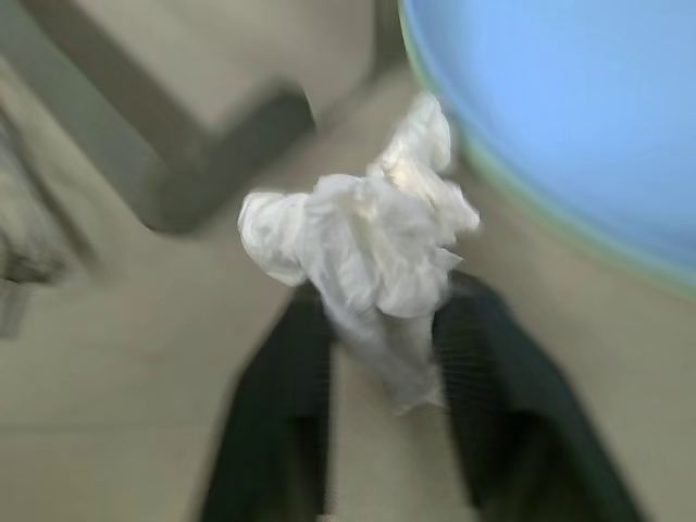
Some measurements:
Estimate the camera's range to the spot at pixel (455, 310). The spot at pixel (455, 310) sits about 0.073 m away.
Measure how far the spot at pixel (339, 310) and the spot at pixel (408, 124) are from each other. Roughly 0.051 m.
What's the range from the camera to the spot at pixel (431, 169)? That's 0.100 m.
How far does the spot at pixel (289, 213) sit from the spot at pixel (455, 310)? I get 0.038 m.
